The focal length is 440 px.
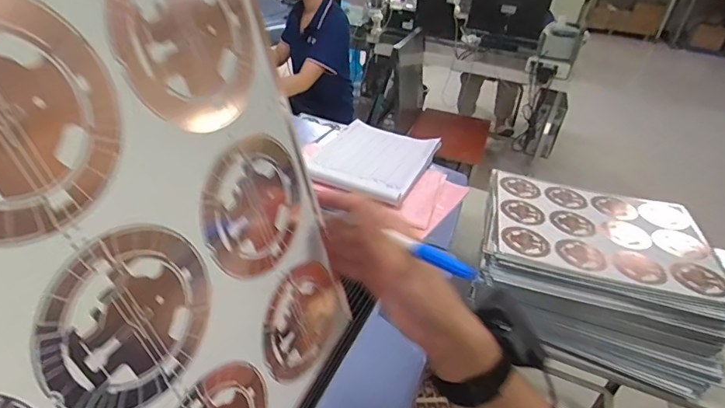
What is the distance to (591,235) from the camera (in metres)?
0.88

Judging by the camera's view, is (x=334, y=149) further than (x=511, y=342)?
Yes

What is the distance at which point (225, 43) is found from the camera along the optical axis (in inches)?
9.80

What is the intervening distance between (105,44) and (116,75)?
13mm

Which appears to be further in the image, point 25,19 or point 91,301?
point 91,301

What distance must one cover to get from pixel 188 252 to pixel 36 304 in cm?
7.6

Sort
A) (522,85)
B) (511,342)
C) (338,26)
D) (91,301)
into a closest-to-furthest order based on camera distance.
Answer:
(91,301) < (511,342) < (338,26) < (522,85)

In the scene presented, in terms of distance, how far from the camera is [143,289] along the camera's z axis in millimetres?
214

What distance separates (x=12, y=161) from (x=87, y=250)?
0.05 metres

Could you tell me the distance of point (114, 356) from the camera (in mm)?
202

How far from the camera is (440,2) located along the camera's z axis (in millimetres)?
2470

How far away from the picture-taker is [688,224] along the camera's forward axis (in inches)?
37.54

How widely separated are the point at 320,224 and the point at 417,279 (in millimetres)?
88

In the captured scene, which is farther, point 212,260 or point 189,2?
point 212,260

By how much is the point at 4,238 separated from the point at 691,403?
101.4 centimetres

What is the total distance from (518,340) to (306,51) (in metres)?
1.66

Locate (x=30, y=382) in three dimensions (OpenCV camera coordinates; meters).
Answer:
(-0.133, 0.071, 0.171)

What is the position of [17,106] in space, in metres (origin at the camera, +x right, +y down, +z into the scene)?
(-0.128, -0.036, 0.162)

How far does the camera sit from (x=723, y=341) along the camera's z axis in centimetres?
75.1

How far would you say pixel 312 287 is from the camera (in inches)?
13.64

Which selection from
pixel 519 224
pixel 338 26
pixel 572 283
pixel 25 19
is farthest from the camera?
pixel 338 26

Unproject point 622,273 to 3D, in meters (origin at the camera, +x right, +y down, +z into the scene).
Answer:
(0.458, 0.124, 0.796)

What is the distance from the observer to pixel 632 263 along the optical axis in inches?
32.16
